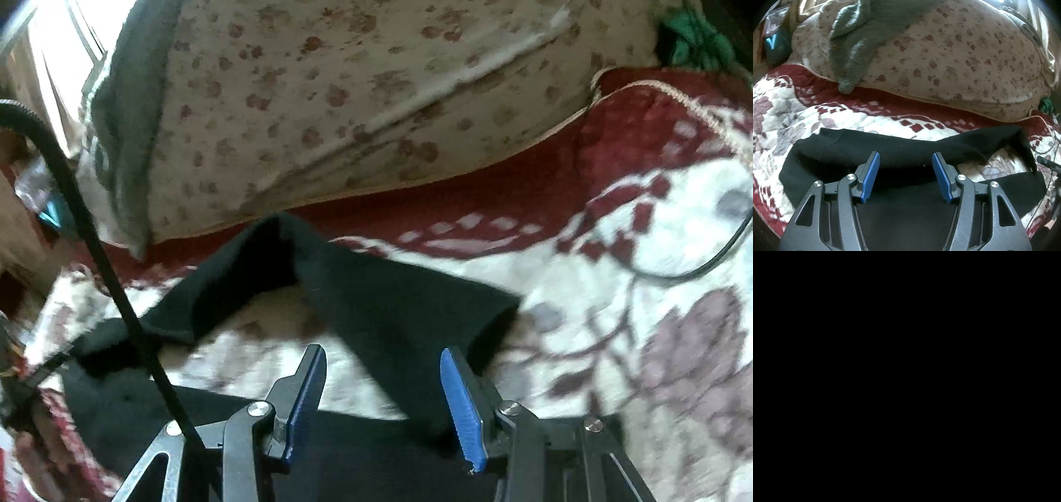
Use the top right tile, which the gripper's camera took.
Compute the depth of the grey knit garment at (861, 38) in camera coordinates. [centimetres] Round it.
Approximately 28 centimetres
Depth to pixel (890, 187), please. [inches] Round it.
Approximately 6 inches
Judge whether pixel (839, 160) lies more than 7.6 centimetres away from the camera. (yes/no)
Yes
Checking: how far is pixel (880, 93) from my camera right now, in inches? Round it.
Approximately 14 inches
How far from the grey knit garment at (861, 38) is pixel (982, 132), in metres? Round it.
Approximately 0.43 metres
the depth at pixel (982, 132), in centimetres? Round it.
Approximately 22 centimetres
